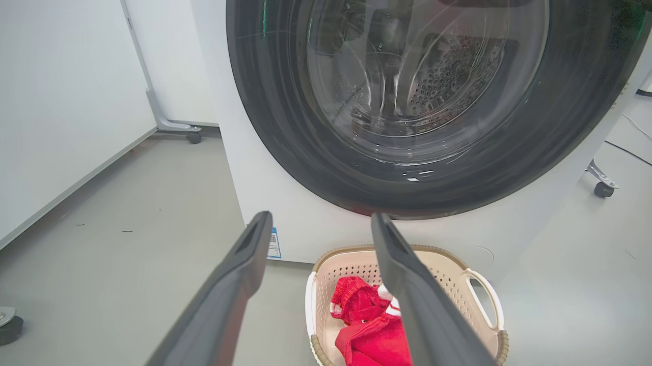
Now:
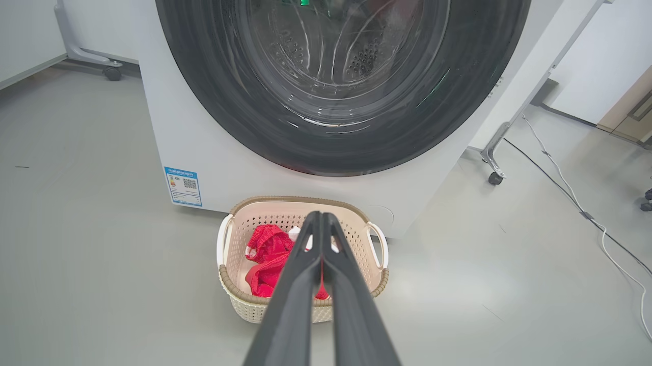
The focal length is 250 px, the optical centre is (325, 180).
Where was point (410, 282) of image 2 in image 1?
[527, 337]
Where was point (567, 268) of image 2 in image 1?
out of view
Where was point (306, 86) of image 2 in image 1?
[372, 126]
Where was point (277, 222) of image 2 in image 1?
[358, 273]
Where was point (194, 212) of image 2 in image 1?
[275, 264]
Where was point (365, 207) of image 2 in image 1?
[458, 249]
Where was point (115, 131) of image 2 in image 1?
[199, 189]
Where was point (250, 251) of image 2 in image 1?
[335, 307]
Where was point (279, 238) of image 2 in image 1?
[364, 292]
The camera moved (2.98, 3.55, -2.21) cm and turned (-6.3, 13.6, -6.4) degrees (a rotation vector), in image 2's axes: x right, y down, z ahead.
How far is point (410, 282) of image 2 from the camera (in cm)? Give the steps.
In image 1: (527, 337)
Lens distortion: too large to triangulate
Depth: about 58.1 cm
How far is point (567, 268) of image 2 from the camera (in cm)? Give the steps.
In image 1: out of view, so can't triangulate
Depth: about 76.6 cm
